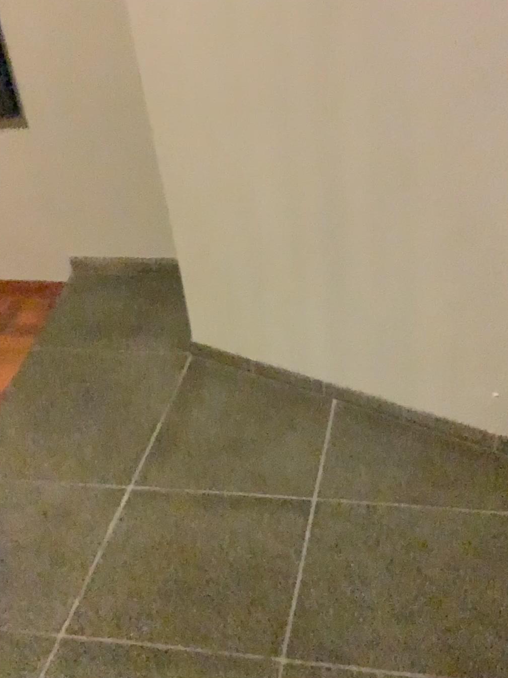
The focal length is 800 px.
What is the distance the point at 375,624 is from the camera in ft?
6.43

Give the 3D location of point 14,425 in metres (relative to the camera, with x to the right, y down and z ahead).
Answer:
(-0.84, 0.30, 2.81)

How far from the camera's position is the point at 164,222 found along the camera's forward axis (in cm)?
360

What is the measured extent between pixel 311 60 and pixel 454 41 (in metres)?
0.40

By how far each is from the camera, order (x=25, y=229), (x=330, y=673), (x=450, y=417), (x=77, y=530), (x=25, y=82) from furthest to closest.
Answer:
(x=25, y=229) → (x=25, y=82) → (x=450, y=417) → (x=77, y=530) → (x=330, y=673)

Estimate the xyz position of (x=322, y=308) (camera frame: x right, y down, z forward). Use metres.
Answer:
(0.22, -0.10, 2.58)

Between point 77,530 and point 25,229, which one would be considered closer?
point 77,530

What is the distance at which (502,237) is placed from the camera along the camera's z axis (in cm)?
209

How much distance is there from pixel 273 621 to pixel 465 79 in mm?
1406

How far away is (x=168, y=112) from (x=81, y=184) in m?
1.08

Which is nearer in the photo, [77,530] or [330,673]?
[330,673]

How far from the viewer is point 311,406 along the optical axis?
2.71 m

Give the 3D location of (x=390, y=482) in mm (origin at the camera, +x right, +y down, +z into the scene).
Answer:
(407, 426, 2379)

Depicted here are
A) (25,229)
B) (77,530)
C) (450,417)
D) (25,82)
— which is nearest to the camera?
(77,530)

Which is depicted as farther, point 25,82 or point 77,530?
point 25,82

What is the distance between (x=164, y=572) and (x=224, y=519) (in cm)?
24

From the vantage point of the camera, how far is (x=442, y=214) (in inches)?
85.0

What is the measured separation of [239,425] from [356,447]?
41 cm

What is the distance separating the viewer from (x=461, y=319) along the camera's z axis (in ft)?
7.53

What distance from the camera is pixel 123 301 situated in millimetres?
3470

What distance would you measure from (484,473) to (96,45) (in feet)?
7.08

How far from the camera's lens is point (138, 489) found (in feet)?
8.09

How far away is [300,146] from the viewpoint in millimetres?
2314
